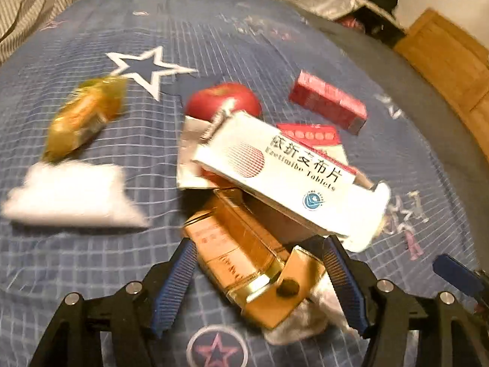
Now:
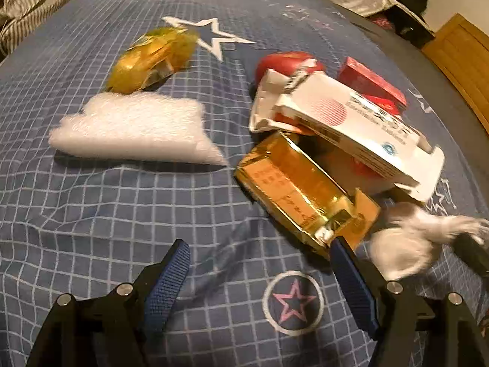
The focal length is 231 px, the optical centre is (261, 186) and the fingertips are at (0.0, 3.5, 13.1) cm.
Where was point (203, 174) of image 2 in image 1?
[128, 236]
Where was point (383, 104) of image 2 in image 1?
[323, 133]
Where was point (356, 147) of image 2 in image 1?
[272, 204]
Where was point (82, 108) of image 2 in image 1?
[23, 180]
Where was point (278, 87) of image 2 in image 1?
[198, 135]
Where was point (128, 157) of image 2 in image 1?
[64, 225]
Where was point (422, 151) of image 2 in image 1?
[361, 189]
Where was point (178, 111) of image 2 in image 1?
[98, 178]
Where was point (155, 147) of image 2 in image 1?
[82, 216]
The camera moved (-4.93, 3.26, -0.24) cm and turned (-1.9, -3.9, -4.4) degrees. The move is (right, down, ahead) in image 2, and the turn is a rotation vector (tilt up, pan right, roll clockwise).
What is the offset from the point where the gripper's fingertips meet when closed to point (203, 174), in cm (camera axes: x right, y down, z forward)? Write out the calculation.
In image 1: (128, 236)
Lens distortion: too large to triangulate
Depth ≈ 15.4 cm
Right of the camera = (x - centre x) * depth / focal length = (203 - 261) * 15.4 / 231 = -3.9 cm
Down from the camera = (y - centre y) * depth / focal length = (174 - 186) * 15.4 / 231 = -0.8 cm
From the fingertips = (right, down, depth) - fingertips = (-3.9, -0.8, 15.4) - (0.0, 3.5, 13.1) = (-3.9, -4.3, 2.3) cm
Would the fingertips close on that exact spot? no
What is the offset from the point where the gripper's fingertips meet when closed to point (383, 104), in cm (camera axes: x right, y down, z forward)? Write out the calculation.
In image 1: (323, 133)
Lens distortion: too large to triangulate
Depth ≈ 19.2 cm
Right of the camera ≈ 11.9 cm
Down from the camera ≈ -8.0 cm
From the fingertips = (right, down, depth) - fingertips = (11.9, -8.0, 19.2) - (0.0, 3.5, 13.1) = (11.9, -11.5, 6.1) cm
Would the fingertips close on that exact spot? no
